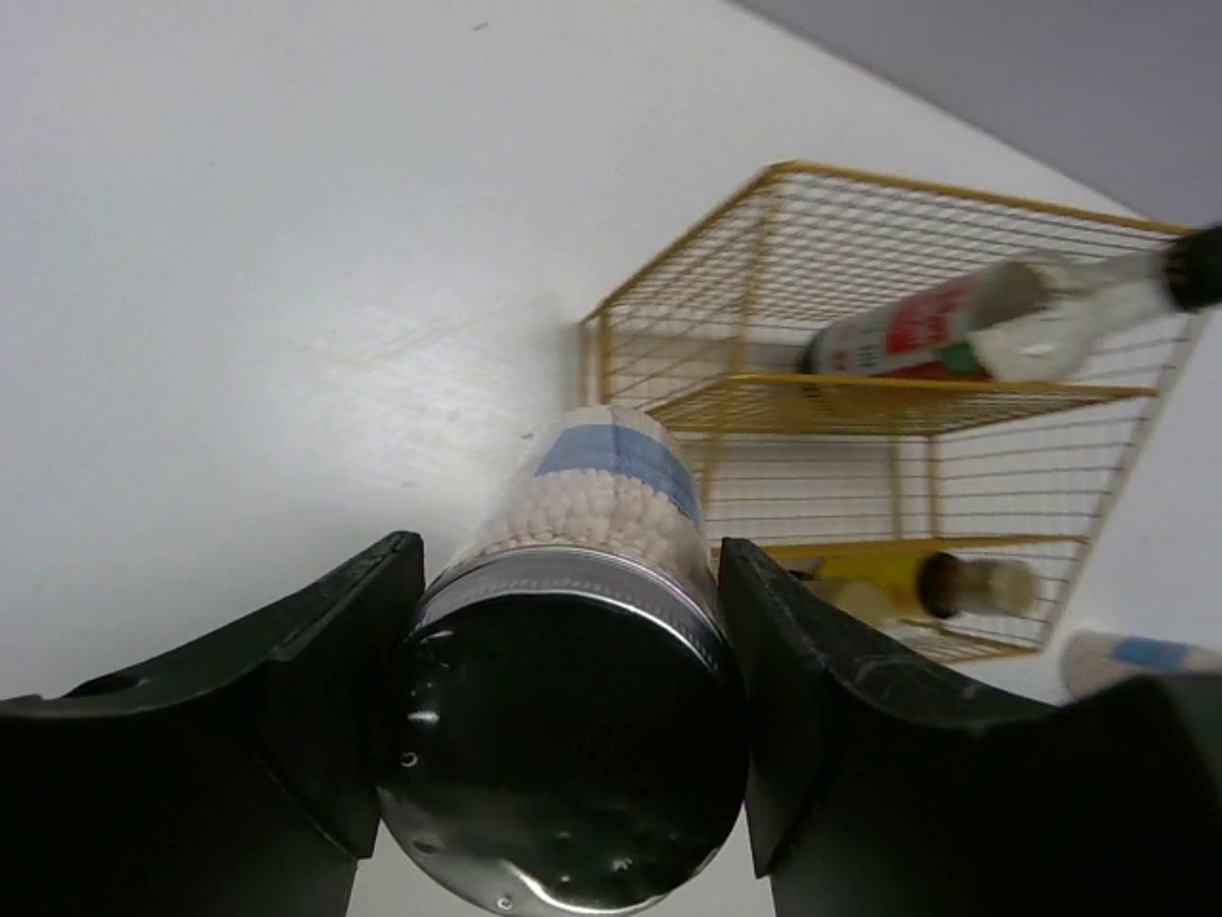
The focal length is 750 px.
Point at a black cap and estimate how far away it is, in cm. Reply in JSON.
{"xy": [1194, 256], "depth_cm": 27.8}
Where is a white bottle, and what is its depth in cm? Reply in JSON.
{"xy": [1096, 660], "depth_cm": 58.8}
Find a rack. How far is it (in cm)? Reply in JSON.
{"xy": [816, 467], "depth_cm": 54.8}
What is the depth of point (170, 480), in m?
0.412
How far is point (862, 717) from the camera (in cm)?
6.7
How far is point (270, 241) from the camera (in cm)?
43.6
